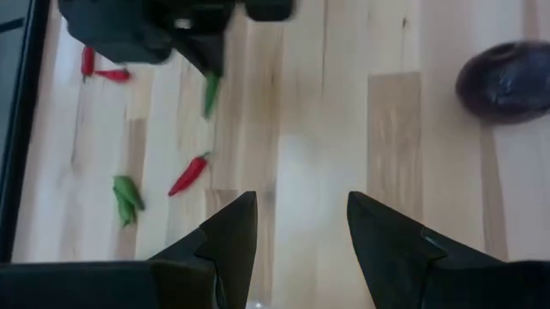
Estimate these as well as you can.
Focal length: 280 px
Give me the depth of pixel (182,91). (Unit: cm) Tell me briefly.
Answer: Measured from the camera, pixel (182,91) is 33.9 cm away.
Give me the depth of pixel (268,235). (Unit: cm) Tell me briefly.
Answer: Measured from the camera, pixel (268,235) is 27.9 cm away.
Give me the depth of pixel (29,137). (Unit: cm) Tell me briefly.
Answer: Measured from the camera, pixel (29,137) is 42.5 cm away.
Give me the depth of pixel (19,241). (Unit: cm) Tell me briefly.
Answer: Measured from the camera, pixel (19,241) is 40.2 cm away.
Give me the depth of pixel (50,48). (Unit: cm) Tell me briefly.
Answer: Measured from the camera, pixel (50,48) is 43.7 cm away.
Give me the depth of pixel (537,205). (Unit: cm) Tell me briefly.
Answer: Measured from the camera, pixel (537,205) is 21.0 cm away.
